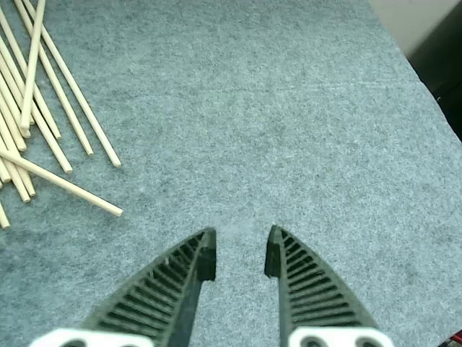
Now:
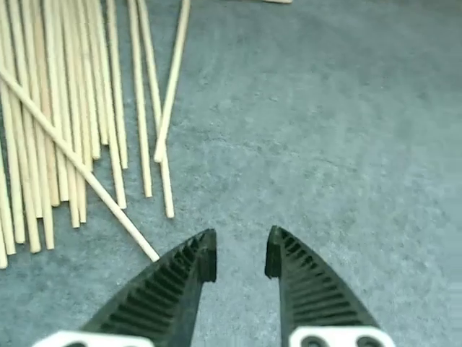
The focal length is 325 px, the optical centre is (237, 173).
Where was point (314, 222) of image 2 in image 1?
[252, 138]
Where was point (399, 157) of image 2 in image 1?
[300, 73]
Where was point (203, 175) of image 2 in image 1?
[136, 126]
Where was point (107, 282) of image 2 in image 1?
[78, 241]
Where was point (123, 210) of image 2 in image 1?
[70, 176]
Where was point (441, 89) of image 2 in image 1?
[311, 17]
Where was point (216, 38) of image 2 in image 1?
[106, 19]
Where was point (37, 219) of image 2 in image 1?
out of view
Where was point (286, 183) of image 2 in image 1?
[216, 115]
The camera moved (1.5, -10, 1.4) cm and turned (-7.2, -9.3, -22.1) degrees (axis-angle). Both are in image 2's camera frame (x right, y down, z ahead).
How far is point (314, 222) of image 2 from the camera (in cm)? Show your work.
Same point in image 1: (252, 138)
Lens distortion: small
Without the rotation = (252, 138) rotated by (7.2, 9.3, 22.1) degrees = (326, 115)
Shift in y = 115 - 222 = -107 px
Pixels from centre = 115 - 173 = -58 px
Depth = (focal length * move down - pixels from centre * move ahead) / shift = (325 * (-10) - (-58) * 1.4) / (-107) = (-3250 - (-81.2)) / (-107) = -3168.8 / (-107) = 29.6 cm
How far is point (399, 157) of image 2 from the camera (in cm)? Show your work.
Same point in image 1: (300, 73)
Lens distortion: small
Without the rotation = (300, 73) rotated by (7.2, 9.3, 22.1) degrees = (406, 66)
Shift in y = 66 - 157 = -91 px
Pixels from centre = 66 - 173 = -107 px
Depth = (focal length * move down - pixels from centre * move ahead) / shift = (325 * (-10) - (-107) * 1.4) / (-91) = (-3250 - (-149.8)) / (-91) = -3100.2 / (-91) = 34.1 cm
